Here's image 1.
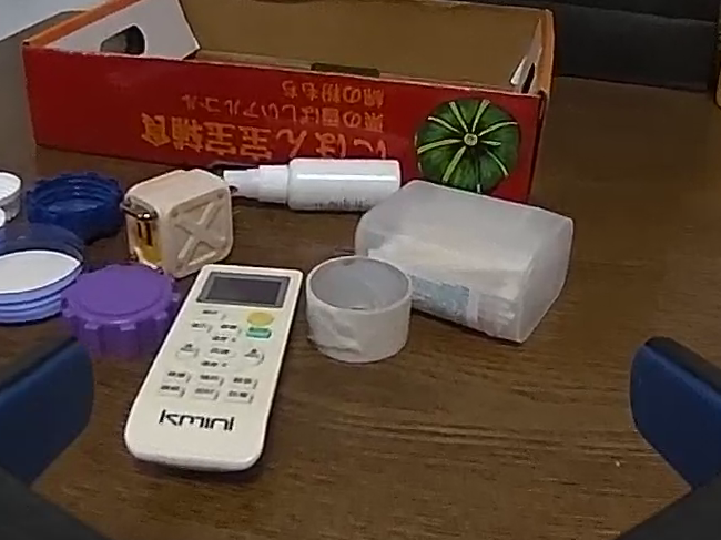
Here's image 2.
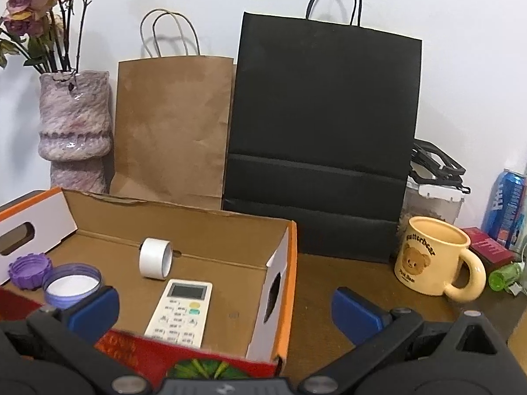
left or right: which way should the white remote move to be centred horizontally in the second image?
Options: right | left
right
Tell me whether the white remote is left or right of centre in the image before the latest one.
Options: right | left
left
